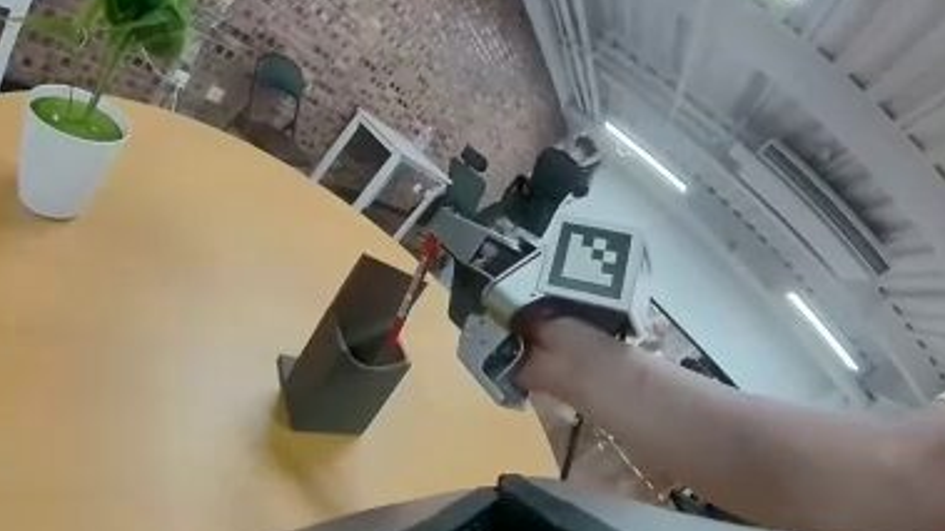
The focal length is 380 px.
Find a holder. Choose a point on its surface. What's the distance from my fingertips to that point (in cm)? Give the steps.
Where the fingertips would meet: at (523, 476), depth ≈ 11.0 cm
Holder: at (345, 380), depth ≈ 28.9 cm
Ahead = object depth − fingertip depth = 28.9 − 11.0 = 17.9 cm
Right of the fingertips ≈ -13.1 cm
Down from the fingertips ≈ 0.9 cm
Total distance = √(ahead² + right² + down²) = √(17.9² + (-13.1)² + 0.9²) = 22.2 cm
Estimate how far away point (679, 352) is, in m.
3.90
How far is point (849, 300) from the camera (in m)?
2.92
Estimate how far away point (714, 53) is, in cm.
213.2
